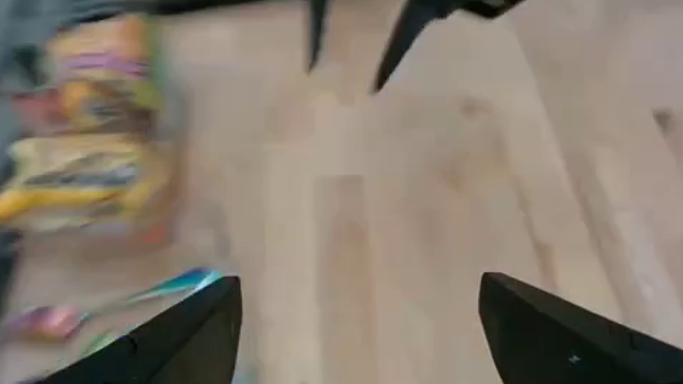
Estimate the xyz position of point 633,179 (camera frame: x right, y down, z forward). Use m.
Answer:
(0.257, -0.010, 0.424)

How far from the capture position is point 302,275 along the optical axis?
0.403 metres

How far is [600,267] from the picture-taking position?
38.5cm

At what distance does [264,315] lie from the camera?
388 mm

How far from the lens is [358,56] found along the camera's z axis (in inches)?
20.98

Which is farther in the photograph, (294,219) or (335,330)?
(294,219)

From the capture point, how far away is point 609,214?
40.9cm

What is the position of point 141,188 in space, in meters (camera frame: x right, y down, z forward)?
(-0.163, -0.003, 0.366)

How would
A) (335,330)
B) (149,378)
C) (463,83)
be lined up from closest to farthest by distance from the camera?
(149,378) < (335,330) < (463,83)

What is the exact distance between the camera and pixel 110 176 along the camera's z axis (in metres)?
0.362

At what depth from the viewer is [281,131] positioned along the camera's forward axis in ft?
1.602

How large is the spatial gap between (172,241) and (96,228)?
0.077m

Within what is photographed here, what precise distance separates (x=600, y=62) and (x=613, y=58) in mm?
15

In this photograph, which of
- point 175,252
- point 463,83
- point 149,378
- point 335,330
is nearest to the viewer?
point 149,378

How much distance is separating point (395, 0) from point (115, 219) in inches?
16.27

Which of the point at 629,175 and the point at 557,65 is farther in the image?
the point at 557,65

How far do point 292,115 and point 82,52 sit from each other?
21.5 cm

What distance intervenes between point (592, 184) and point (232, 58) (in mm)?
404

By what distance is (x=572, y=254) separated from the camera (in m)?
0.393

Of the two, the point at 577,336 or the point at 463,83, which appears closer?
the point at 577,336

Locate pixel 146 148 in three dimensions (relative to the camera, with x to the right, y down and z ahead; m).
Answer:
(-0.174, -0.039, 0.404)

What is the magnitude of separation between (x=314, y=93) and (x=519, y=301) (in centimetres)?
44.4

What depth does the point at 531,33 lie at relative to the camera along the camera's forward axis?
0.525 meters
